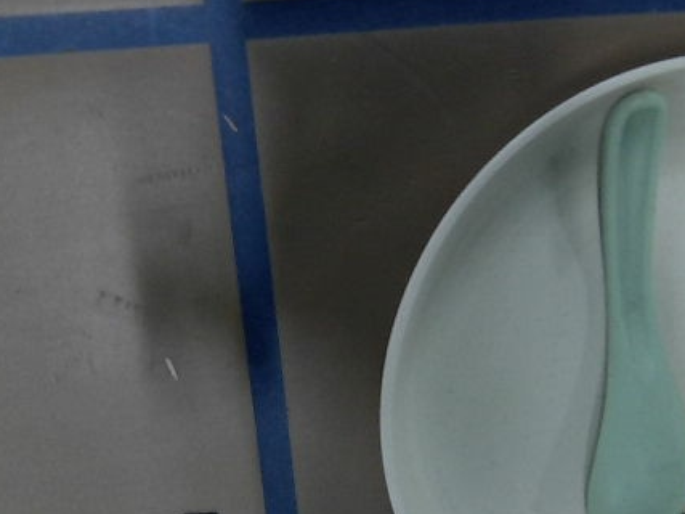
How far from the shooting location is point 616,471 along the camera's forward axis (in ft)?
0.785

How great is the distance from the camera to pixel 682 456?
24.0 cm

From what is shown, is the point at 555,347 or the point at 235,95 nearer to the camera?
the point at 235,95

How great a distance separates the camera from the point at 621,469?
0.785 ft

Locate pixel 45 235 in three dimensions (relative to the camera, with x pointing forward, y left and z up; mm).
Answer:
(213, 83, 6)

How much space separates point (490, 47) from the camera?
0.218 meters

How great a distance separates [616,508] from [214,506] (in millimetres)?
133

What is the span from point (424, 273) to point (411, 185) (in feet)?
0.101

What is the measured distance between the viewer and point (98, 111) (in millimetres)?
209

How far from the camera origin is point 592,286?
235 mm

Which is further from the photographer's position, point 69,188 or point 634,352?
point 634,352

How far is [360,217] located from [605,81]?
0.278ft

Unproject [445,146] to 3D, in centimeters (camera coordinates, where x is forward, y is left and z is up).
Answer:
(22.1, -3.1, 3.3)

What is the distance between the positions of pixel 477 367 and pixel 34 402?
0.442 feet

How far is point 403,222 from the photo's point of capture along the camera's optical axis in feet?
0.734

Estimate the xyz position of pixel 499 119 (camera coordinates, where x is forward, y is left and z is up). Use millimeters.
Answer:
(222, -47, 41)

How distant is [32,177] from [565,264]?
0.523 feet

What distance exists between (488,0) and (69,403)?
0.170 m

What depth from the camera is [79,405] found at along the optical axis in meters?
0.222

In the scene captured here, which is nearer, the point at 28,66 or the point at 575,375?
the point at 28,66

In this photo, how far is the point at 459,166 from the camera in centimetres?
22.3
